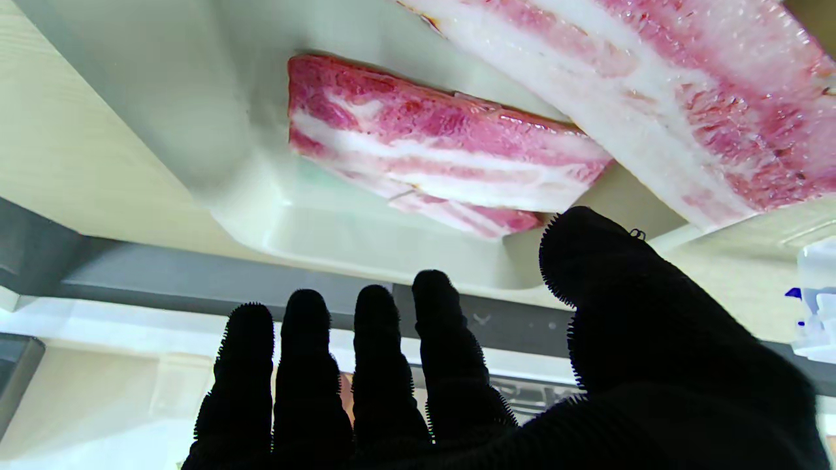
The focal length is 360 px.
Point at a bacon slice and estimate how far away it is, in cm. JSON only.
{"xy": [477, 154], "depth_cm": 17.2}
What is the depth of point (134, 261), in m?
0.506
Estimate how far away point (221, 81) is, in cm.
16.0
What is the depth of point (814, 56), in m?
0.080
